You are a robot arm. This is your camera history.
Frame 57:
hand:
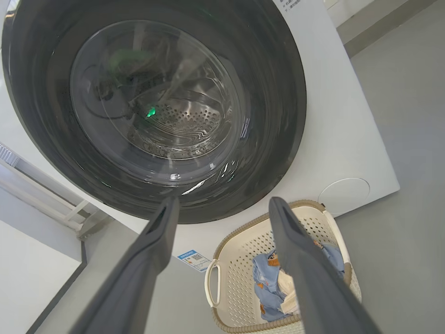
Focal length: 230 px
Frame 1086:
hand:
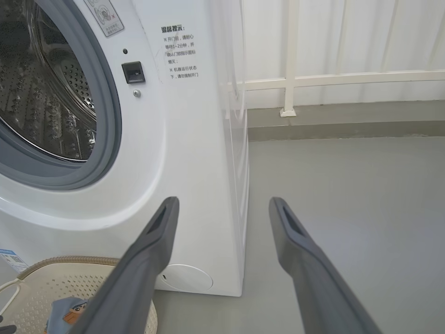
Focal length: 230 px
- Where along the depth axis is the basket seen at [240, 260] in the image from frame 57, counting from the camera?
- 0.560 m.
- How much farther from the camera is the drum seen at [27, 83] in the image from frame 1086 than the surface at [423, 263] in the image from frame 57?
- 0.112 m.
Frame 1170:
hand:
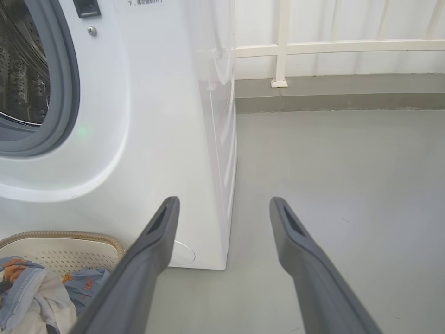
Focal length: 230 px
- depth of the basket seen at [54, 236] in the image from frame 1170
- 0.395 m.
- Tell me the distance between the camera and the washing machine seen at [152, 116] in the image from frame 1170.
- 0.232 m.
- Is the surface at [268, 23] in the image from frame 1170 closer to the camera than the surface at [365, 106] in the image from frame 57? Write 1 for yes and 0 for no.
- 0
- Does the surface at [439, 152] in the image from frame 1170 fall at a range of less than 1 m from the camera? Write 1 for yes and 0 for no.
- 1
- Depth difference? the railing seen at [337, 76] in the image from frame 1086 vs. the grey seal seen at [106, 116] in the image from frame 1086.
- 0.661 m.
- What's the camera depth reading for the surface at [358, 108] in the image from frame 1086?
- 1.046 m.
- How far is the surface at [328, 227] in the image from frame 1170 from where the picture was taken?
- 0.513 m.
